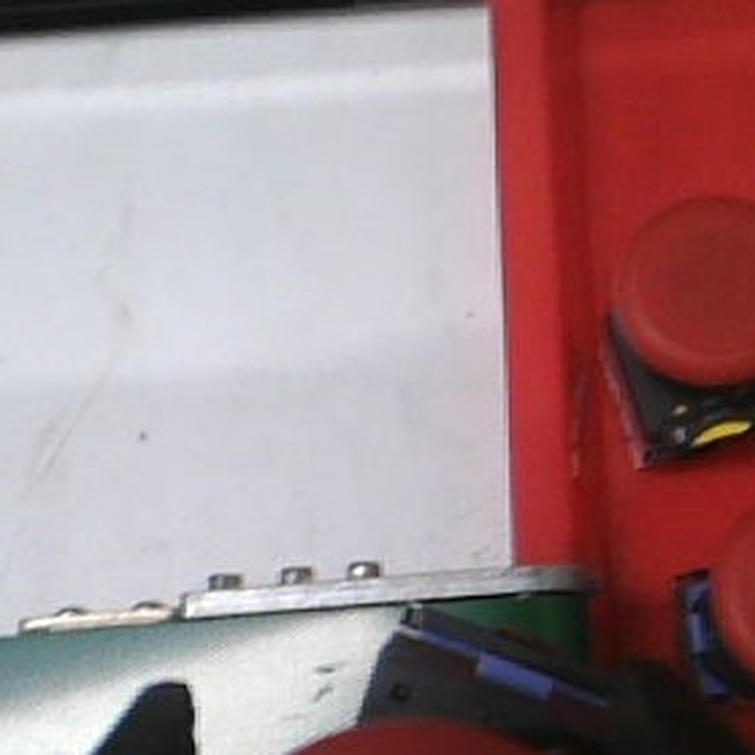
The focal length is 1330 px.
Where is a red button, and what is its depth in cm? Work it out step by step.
Position in the image: (715, 290)
Edge pixels: (714, 198), (714, 382)
Apparent size = 382 - 198 = 184 px
Actual size: about 3.6 cm
Distance from the camera = focal length * actual size / apparent size = 1330 * 3.6 / 184 = 26.0 cm
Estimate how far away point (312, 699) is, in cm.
24.8
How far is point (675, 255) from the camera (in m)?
0.259
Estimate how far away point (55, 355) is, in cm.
35.0
